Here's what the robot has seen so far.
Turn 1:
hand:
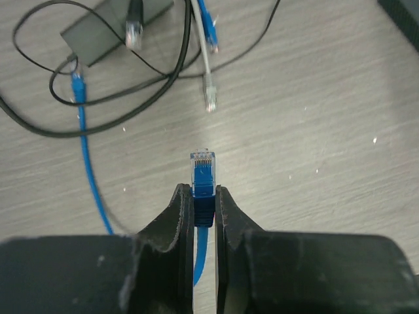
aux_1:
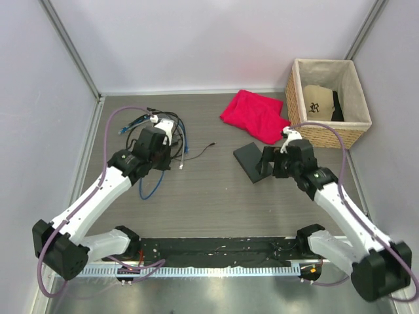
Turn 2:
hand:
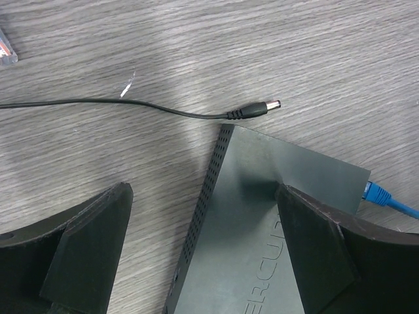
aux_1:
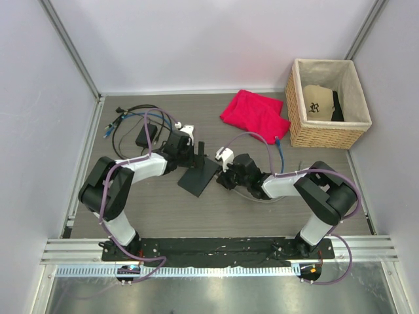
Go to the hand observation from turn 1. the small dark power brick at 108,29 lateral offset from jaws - Left 11.2 cm
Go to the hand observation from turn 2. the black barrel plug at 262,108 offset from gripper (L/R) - Right 3.6 cm
